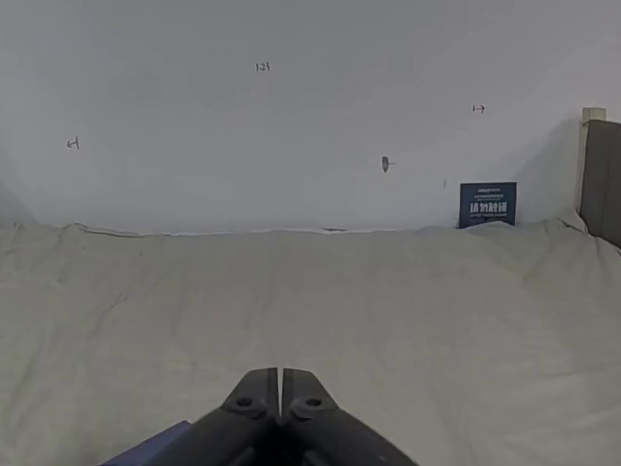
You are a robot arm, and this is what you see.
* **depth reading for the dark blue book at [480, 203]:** 122.8 centimeters
